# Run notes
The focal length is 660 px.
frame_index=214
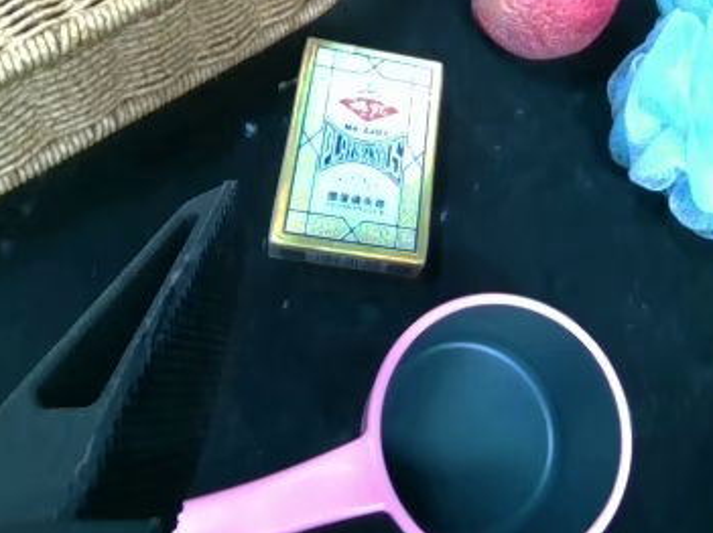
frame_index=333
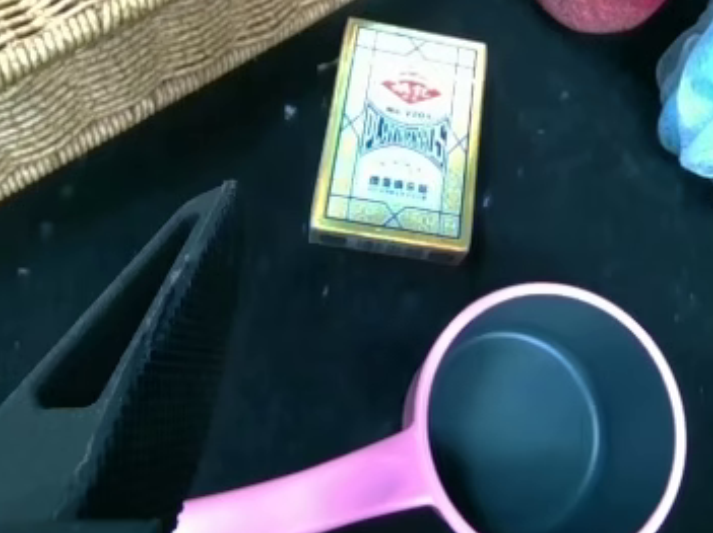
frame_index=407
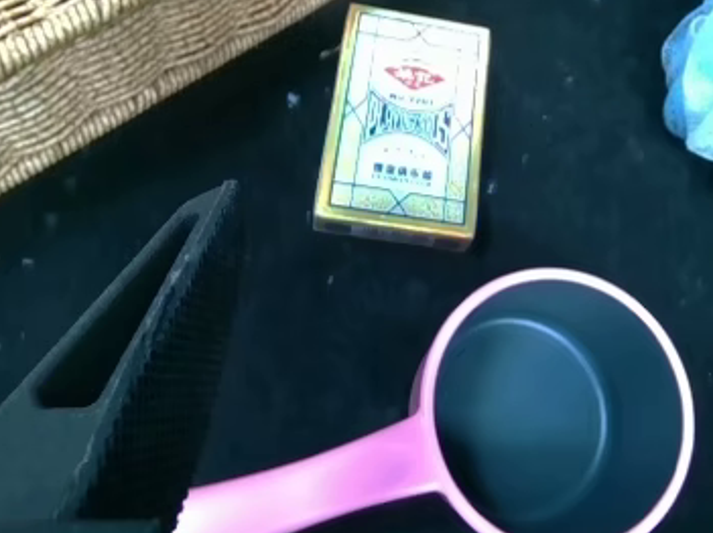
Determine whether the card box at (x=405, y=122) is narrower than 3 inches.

yes

